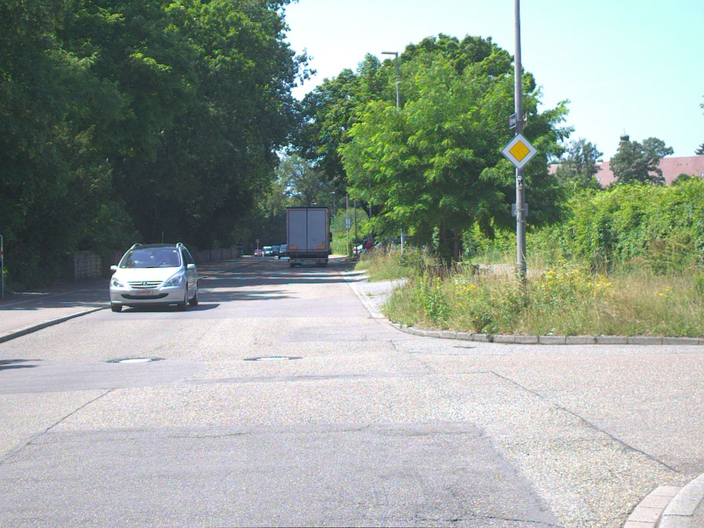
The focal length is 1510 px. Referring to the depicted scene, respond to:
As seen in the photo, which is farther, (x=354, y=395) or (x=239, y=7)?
(x=239, y=7)

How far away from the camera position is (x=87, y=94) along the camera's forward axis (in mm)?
46138

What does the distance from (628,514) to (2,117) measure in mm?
35397

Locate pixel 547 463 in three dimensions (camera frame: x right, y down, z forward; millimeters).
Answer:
(1249, 1266, 9653)

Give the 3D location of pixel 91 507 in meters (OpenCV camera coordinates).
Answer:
(-1.45, 1.35, 8.39)

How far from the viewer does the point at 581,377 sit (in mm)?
15397

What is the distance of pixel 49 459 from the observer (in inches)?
408

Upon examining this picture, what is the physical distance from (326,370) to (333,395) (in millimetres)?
3772

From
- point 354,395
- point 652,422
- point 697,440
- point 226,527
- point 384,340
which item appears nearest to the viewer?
point 226,527

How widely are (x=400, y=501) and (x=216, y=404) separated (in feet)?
18.3

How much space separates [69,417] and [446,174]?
28.4 m

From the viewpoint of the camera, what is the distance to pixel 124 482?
30.4 ft

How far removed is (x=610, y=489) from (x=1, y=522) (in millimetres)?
3397

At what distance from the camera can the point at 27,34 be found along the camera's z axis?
42.4 meters

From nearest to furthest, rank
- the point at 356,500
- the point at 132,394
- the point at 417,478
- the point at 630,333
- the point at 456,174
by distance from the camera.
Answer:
the point at 356,500
the point at 417,478
the point at 132,394
the point at 630,333
the point at 456,174

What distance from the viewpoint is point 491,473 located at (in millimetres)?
9254

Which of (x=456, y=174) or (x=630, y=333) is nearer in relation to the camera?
(x=630, y=333)

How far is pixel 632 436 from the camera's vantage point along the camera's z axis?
10874 millimetres

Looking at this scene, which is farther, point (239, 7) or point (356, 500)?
point (239, 7)

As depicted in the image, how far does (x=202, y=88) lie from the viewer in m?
63.6

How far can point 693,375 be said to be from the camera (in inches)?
597

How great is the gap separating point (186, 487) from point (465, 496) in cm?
172

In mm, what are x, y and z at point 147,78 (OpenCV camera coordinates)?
(-8034, -7203, 58960)
